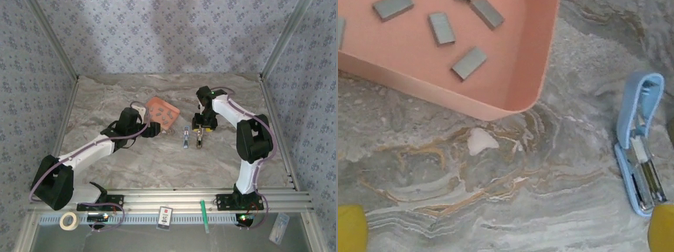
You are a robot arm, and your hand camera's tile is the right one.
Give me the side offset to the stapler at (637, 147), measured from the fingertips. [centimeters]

9.9 cm right

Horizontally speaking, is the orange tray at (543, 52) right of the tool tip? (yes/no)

yes

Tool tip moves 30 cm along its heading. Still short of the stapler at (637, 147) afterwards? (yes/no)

no

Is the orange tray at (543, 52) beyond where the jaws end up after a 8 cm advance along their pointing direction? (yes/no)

yes

